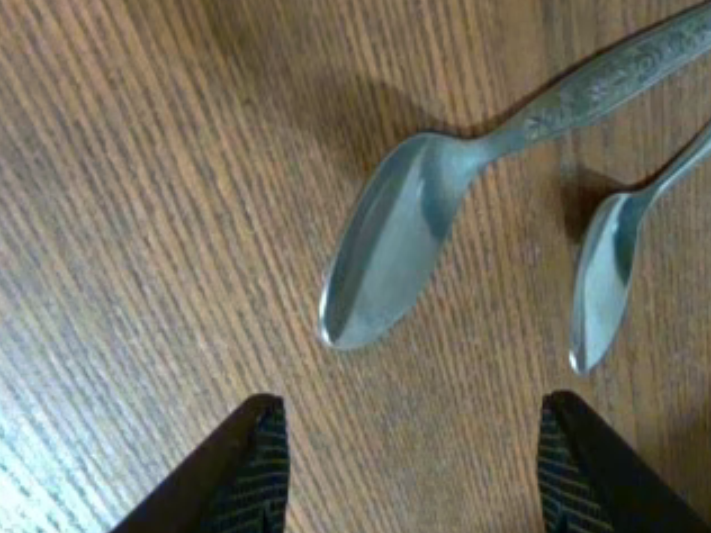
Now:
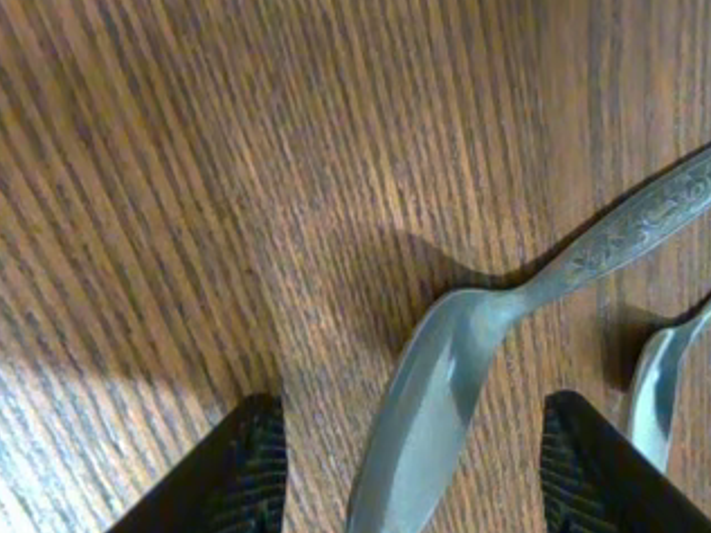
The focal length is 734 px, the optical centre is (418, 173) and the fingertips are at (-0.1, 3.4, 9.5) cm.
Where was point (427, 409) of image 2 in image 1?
[395, 230]
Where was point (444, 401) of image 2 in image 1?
[414, 227]
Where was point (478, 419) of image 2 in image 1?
[449, 253]
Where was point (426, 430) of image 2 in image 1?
[396, 249]
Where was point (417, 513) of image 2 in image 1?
[391, 310]
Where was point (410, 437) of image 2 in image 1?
[379, 248]
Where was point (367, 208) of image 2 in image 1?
[346, 56]
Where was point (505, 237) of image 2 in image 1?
[468, 93]
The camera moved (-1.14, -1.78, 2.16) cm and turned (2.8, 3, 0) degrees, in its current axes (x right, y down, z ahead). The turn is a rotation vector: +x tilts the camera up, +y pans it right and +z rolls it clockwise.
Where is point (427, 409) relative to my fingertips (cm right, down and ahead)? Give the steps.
In image 1: (395, 230)
Lens distortion: small
Without the rotation = (395, 230) rotated by (-2.8, -3, 0) degrees = (356, 266)
Disparity in y = 266 − 409 = -143 px
Pixels from centre = 266 − 173 = 93 px
Depth = (focal length × move down − pixels from centre × move ahead) / disparity = (734 × (-1.78) − 93 × 2.16) / (-143) = (-1306.52 − 200.88) / (-143) = -1507.4 / (-143) = 10.5 cm
Right of the camera = (x − centre x) × depth / focal length = (427 − 418) × 10.5 / 734 = 0.1 cm
Down from the camera = (y − centre y) × depth / focal length = (409 − 173) × 10.5 / 734 = 3.4 cm
From the fingertips = (right, down, depth) − fingertips = (0.1, 3.4, 10.5) − (-0.1, 3.4, 9.5) = (0.2, 0.0, 1.0) cm
If I closed now, would that point be between the fingertips? maybe
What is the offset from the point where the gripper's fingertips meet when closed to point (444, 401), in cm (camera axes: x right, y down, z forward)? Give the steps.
In image 1: (414, 227)
Lens distortion: small
Without the rotation = (414, 227) rotated by (-2.8, -3, 0) degrees = (375, 263)
Disparity in y = 263 − 401 = -138 px
Pixels from centre = 263 − 173 = 90 px
Depth = (focal length × move down − pixels from centre × move ahead) / disparity = (734 × (-1.78) − 90 × 2.16) / (-138) = (-1306.52 − 194.4) / (-138) = -1500.92 / (-138) = 10.9 cm
Right of the camera = (x − centre x) × depth / focal length = (444 − 418) × 10.9 / 734 = 0.4 cm
Down from the camera = (y − centre y) × depth / focal length = (401 − 173) × 10.9 / 734 = 3.4 cm
From the fingertips = (right, down, depth) − fingertips = (0.4, 3.4, 10.9) − (-0.1, 3.4, 9.5) = (0.5, 0.0, 1.4) cm
If I closed now, would that point be between the fingertips? maybe
